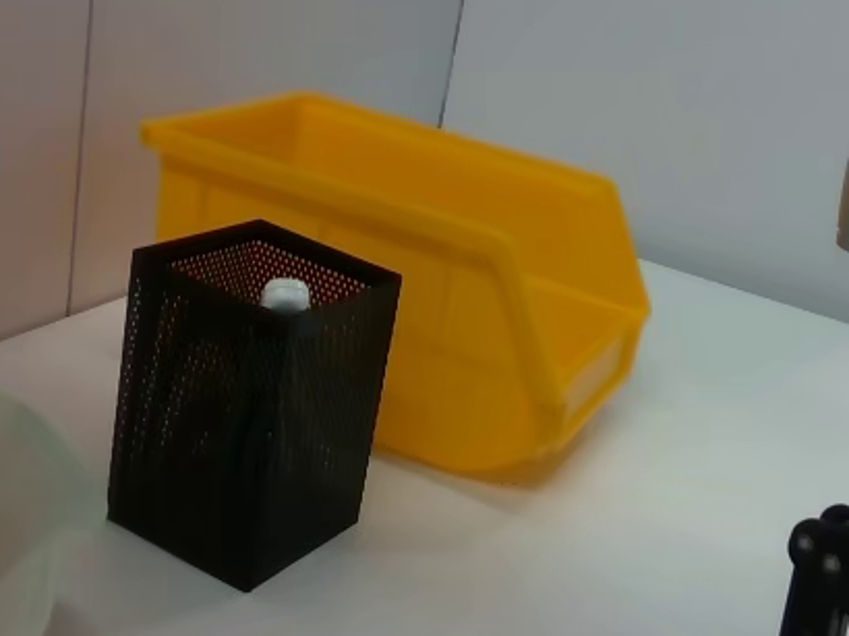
* **distance between the yellow bin at (448, 274) and the square black pen holder at (247, 398):** 4.9 inches
* **the yellow bin distance from lens:** 20.7 inches
* **width of the square black pen holder:** 3.9 inches
* **the square black pen holder depth from viewpoint:** 17.1 inches
